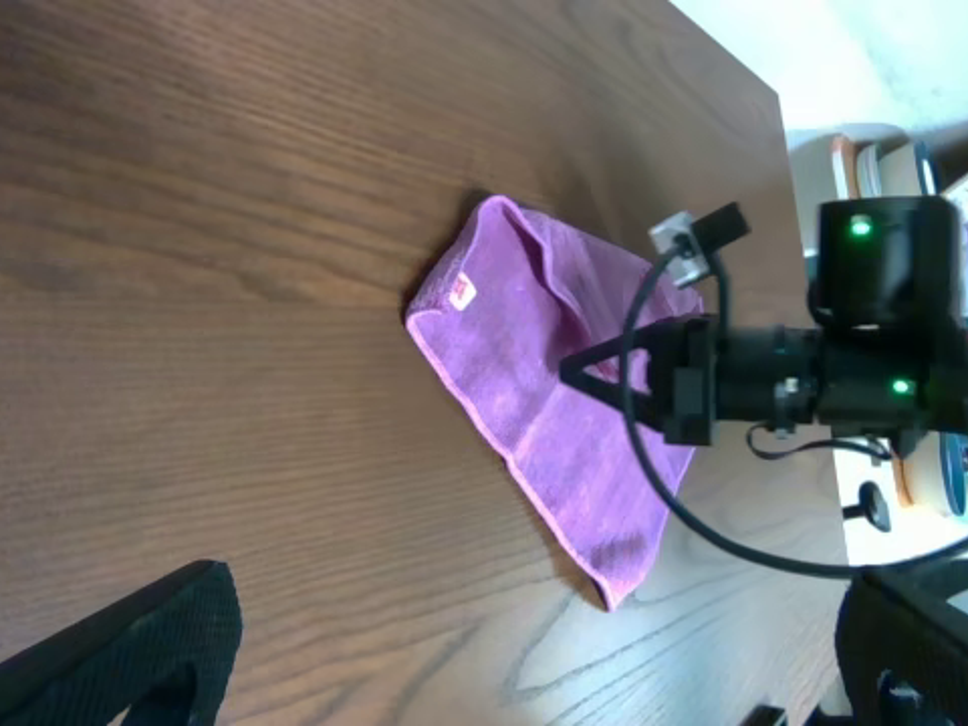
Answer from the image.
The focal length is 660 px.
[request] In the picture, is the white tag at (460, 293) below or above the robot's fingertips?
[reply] Above
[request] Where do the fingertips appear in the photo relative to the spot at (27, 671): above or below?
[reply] Above
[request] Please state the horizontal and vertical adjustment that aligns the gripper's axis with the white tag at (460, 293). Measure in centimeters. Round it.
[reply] left by 4, down by 6
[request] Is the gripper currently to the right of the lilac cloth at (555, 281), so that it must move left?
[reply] No
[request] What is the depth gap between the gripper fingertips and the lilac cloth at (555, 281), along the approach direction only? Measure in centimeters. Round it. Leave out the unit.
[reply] 37
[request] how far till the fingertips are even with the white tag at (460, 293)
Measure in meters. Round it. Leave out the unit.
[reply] 0.29
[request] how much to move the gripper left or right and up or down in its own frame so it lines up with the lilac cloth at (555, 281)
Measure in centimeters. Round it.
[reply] right by 2, down by 8
